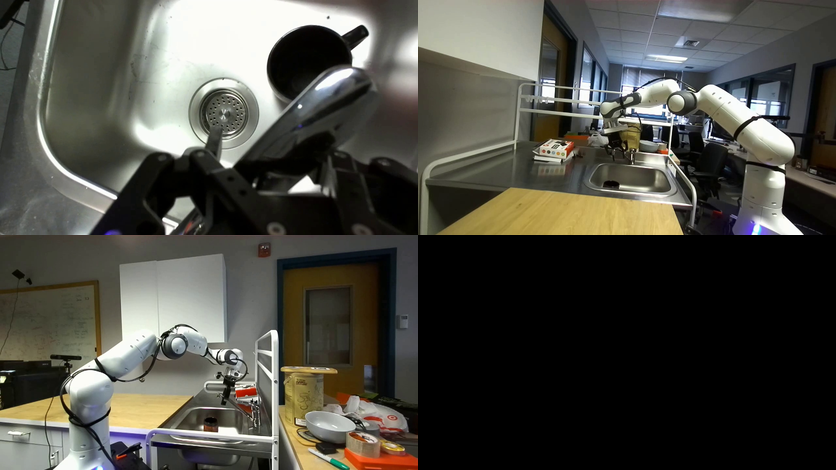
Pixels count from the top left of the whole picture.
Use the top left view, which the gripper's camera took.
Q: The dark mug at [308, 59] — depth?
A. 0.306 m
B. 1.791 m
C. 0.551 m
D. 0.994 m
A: A. 0.306 m
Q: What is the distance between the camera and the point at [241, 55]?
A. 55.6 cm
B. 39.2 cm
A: B. 39.2 cm
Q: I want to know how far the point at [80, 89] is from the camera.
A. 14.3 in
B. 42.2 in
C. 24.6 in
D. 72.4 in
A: A. 14.3 in
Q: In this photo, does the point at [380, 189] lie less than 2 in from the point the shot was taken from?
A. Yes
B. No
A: B. No
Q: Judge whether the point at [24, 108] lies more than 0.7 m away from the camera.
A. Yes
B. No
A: B. No
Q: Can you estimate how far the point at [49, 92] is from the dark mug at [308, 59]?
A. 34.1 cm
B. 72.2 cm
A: A. 34.1 cm
